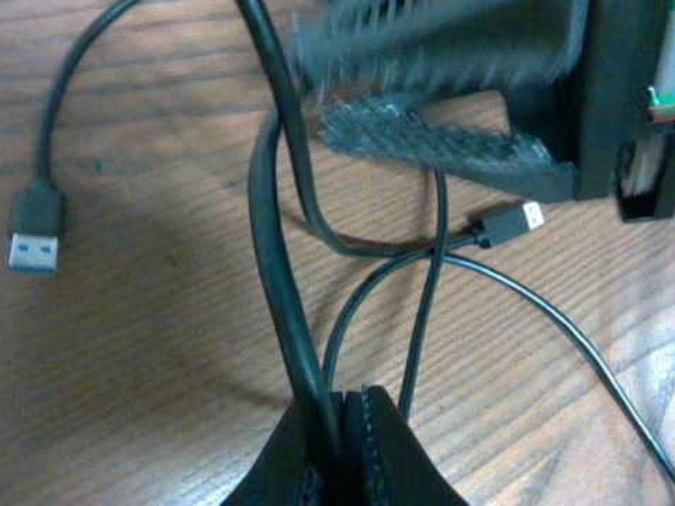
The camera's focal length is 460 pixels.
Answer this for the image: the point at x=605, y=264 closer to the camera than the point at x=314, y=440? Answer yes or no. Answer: No.
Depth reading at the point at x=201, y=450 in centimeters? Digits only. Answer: 15
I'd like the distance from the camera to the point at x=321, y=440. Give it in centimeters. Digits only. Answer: 7
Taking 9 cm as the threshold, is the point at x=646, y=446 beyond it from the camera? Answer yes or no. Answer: Yes.
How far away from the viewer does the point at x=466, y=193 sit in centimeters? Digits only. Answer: 22
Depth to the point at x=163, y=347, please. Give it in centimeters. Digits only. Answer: 16
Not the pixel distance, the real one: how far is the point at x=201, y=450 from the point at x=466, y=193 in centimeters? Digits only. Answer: 16
